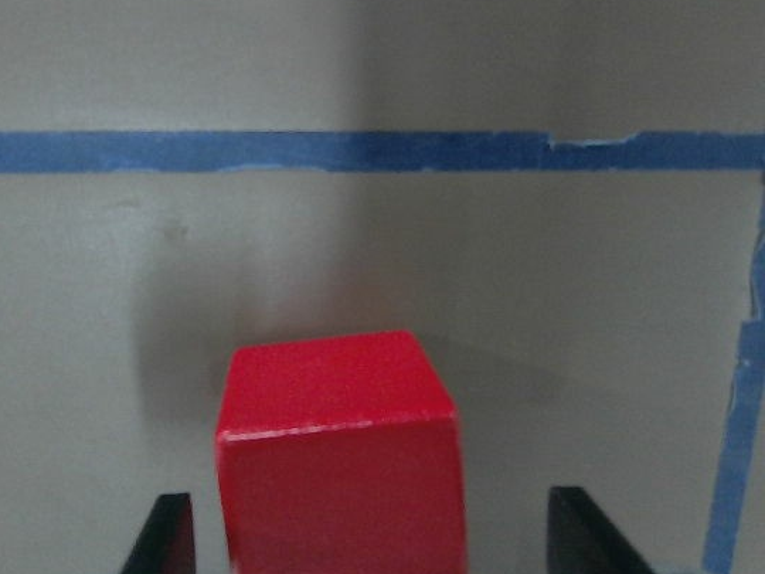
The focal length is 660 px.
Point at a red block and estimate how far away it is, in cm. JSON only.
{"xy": [342, 471], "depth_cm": 13.0}
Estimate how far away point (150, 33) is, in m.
0.154
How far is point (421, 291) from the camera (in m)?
0.174
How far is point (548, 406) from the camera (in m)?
0.185
